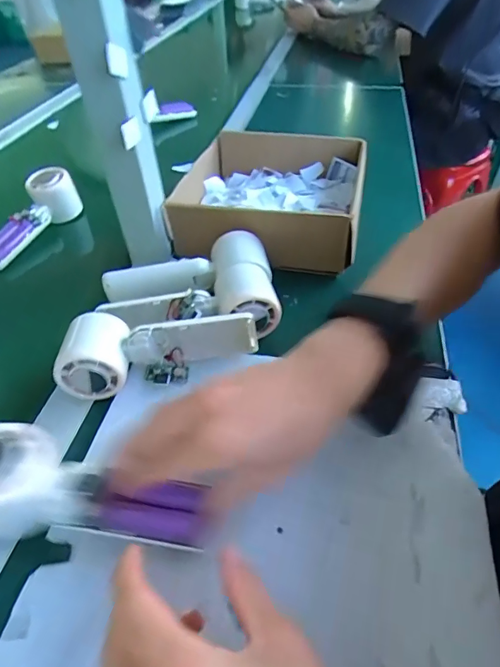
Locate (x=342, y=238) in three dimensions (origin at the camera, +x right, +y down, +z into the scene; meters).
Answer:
(0.094, -0.097, 0.432)

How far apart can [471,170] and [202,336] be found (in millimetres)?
1256

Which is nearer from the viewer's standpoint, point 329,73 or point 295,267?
point 295,267

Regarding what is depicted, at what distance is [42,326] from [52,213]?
279 mm

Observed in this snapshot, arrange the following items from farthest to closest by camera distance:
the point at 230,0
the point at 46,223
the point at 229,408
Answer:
the point at 230,0
the point at 46,223
the point at 229,408

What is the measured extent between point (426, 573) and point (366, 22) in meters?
1.30

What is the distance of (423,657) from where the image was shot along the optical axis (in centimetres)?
22.6

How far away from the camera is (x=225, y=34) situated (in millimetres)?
2074

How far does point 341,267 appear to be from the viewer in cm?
45.7

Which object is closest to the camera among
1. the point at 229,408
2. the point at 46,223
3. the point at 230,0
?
the point at 229,408

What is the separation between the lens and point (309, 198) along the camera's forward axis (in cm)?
53.1

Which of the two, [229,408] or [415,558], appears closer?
[229,408]

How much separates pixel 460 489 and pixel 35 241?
0.55m

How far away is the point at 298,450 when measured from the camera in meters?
0.25

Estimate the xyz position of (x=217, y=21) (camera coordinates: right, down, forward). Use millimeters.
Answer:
(-154, -1478, 2000)

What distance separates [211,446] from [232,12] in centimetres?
227.1

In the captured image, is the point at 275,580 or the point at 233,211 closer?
the point at 275,580

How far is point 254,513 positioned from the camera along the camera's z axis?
28.3cm

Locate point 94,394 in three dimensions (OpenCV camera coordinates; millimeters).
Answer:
(-133, 52, 362)

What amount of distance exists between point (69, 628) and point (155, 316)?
0.24 m

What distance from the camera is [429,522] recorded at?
0.905 feet

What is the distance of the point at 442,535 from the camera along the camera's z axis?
0.27 metres

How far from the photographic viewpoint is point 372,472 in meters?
0.30
